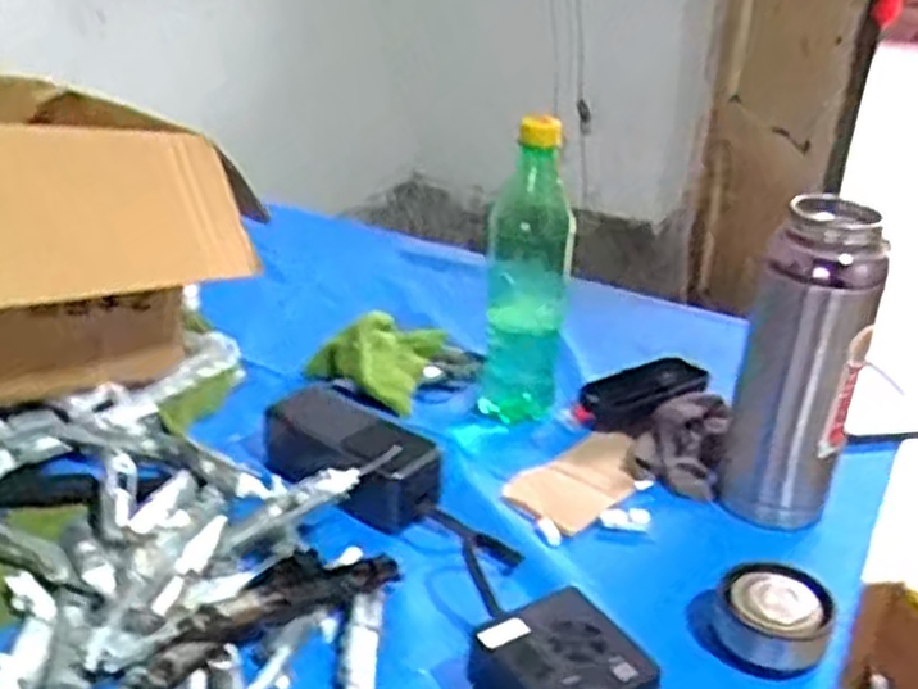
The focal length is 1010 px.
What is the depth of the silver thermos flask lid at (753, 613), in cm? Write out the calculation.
Opposite edges: (688, 615), (835, 615)
Physical size: about 8.7 cm
Size in pixels = 835 - 688 = 147 px
Distance = focal length * physical size / size in pixels = 1010 * 8.7 / 147 = 59.8 cm
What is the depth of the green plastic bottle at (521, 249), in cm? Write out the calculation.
Opposite edges: (540, 114), (519, 422)
Physical size: about 23.3 cm
Size in pixels = sqrt((540 - 519)^2 + (422 - 114)^2) = 309 px
Distance = focal length * physical size / size in pixels = 1010 * 23.3 / 309 = 76.2 cm
